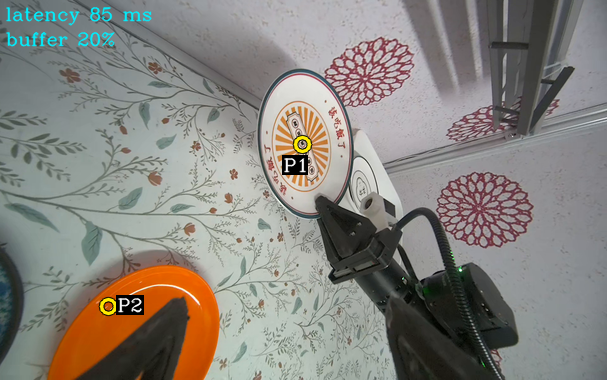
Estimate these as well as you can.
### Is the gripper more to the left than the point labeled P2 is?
No

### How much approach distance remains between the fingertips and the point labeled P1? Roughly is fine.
Depth-wise, along the approach, the point labeled P1 lies in front of the fingers by 9in.

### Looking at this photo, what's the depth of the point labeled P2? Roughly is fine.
The point labeled P2 has a depth from the camera of 8in.

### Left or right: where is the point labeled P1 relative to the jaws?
In the photo, the point labeled P1 is found to the right of the gripper.

